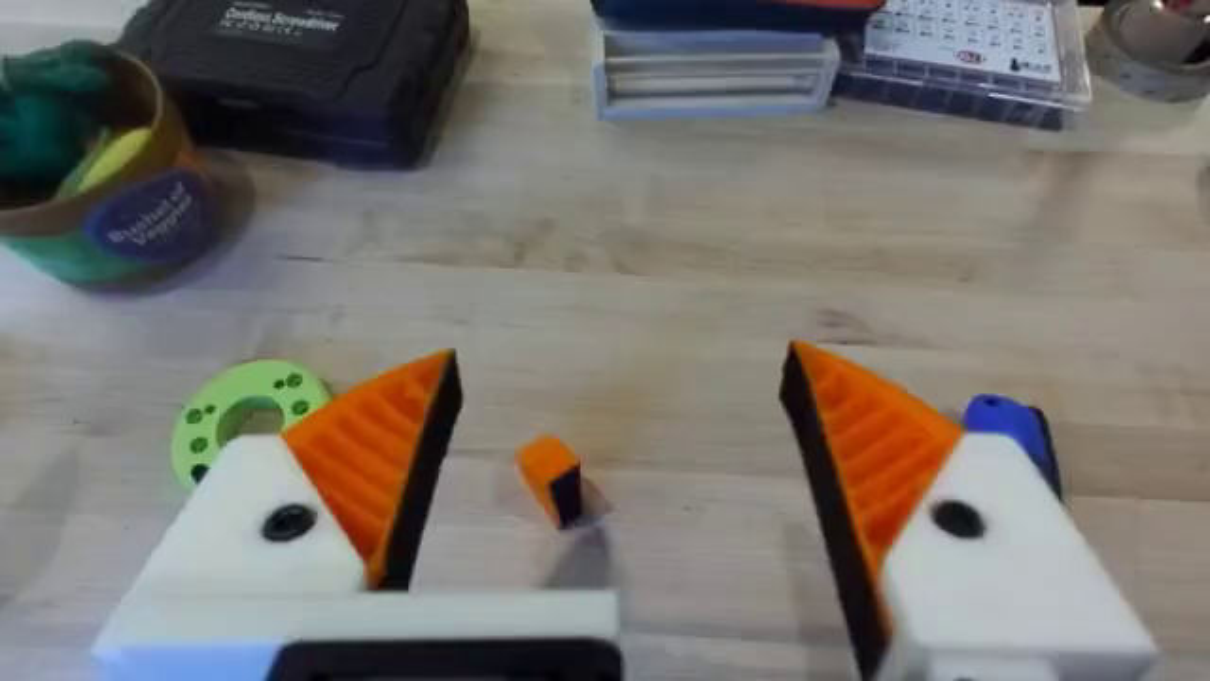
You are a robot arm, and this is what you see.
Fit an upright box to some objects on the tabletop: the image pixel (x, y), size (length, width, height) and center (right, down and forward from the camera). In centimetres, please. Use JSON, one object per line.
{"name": "small orange block", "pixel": [551, 470], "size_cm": [3.4, 2.2, 8.9], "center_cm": [-2.8, 7.4, 36.0]}

